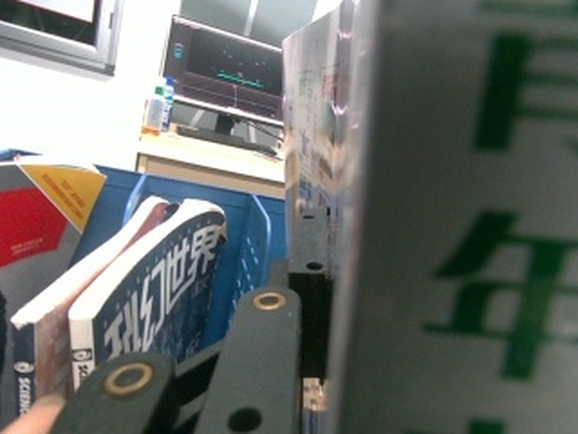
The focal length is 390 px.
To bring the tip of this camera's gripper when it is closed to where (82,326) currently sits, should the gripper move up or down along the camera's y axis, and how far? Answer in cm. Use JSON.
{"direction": "down", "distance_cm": 2.9}

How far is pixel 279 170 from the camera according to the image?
153.7cm

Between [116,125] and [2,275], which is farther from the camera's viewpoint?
[116,125]

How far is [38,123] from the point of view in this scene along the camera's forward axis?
131.0cm

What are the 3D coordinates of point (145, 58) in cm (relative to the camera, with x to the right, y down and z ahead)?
(-46.8, -51.9, 132.9)

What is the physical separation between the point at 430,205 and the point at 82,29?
1502 millimetres

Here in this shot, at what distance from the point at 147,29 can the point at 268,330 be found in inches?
57.23

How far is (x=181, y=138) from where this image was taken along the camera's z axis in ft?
5.268

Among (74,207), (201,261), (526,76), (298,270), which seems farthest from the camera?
(201,261)

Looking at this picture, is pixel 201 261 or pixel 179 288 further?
pixel 201 261

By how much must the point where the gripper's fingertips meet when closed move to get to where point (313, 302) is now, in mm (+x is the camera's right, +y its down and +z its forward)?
(-14, 13, -18)

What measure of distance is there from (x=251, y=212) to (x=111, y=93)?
4.033 feet

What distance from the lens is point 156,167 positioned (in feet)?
4.745

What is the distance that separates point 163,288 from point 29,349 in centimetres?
10.5

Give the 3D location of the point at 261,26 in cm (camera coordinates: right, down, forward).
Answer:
(-14.3, -100.5, 208.1)

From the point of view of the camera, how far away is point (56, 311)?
0.445ft

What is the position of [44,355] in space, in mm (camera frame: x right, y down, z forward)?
(-78, 44, 132)

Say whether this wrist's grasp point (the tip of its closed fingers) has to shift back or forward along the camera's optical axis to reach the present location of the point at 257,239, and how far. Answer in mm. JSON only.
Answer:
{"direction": "forward", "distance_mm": 164}

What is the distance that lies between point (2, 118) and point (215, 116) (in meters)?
0.884

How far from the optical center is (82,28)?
1.267 metres

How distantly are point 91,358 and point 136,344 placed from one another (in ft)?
0.161

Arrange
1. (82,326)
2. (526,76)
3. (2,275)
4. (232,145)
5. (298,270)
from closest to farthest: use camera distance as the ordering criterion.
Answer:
(526,76) < (298,270) < (82,326) < (2,275) < (232,145)

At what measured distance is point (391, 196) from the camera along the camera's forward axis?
47mm

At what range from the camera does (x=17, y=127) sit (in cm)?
130.2

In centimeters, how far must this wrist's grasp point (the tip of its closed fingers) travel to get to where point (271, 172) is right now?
142.4

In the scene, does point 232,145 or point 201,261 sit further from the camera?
point 232,145

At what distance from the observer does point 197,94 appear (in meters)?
1.799
